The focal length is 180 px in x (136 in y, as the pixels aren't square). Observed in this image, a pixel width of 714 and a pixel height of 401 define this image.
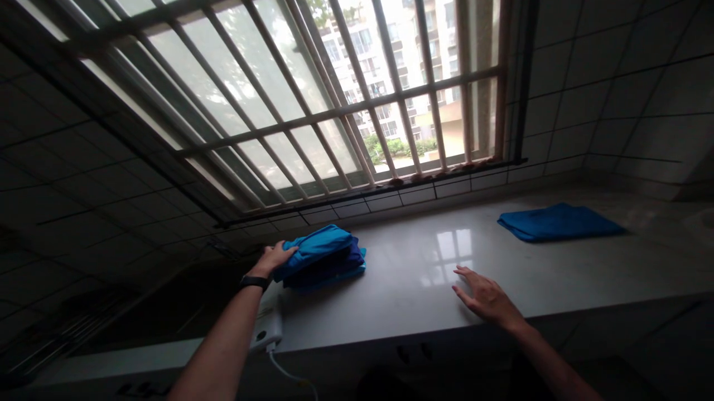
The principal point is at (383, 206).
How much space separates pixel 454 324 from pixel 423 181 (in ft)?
1.887

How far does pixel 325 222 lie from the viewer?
827 millimetres

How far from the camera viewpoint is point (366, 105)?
53.8cm

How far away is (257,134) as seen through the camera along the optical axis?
563 millimetres

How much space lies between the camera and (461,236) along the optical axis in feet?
3.318

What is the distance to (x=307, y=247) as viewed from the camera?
484 millimetres

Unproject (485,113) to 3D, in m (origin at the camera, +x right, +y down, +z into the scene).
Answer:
(0.368, -0.444, 0.633)

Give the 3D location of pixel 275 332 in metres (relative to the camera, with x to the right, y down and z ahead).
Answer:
(-0.245, 0.383, 0.399)

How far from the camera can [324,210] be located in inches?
30.97

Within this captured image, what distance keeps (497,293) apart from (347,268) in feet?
1.220

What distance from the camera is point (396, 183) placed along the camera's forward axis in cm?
71.6

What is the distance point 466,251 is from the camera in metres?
1.111

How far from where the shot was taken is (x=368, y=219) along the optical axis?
2.678 ft

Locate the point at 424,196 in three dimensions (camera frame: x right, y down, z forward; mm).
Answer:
(177, -54, 759)

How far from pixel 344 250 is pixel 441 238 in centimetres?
63.3
